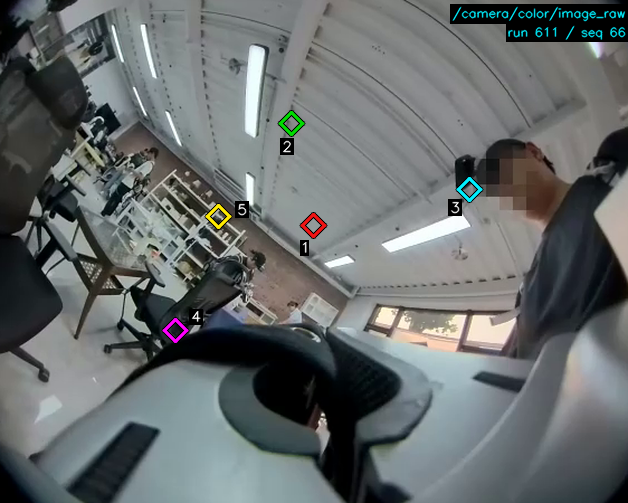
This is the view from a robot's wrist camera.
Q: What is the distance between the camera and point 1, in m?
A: ~4.04 m
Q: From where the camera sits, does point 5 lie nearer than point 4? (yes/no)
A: no
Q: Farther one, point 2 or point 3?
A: point 2
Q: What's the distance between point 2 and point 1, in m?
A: ~2.37 m
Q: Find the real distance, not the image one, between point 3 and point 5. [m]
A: ~5.24 m
